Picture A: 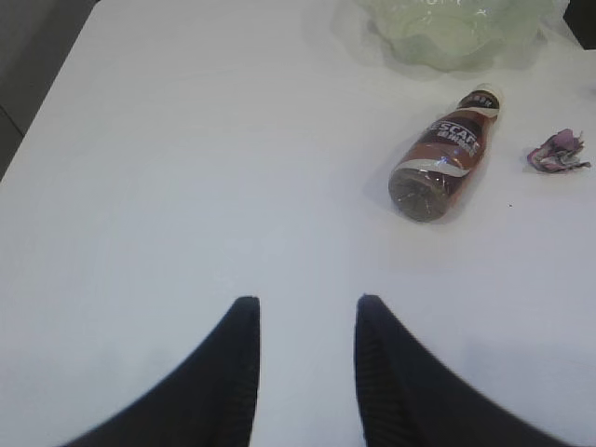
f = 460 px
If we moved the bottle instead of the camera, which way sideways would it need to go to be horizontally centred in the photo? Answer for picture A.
Left

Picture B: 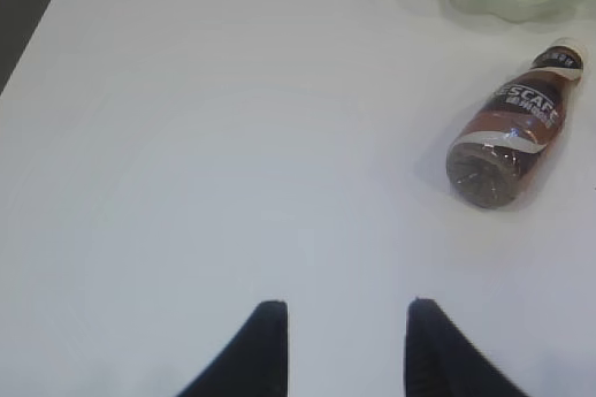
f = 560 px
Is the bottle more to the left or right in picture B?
Right

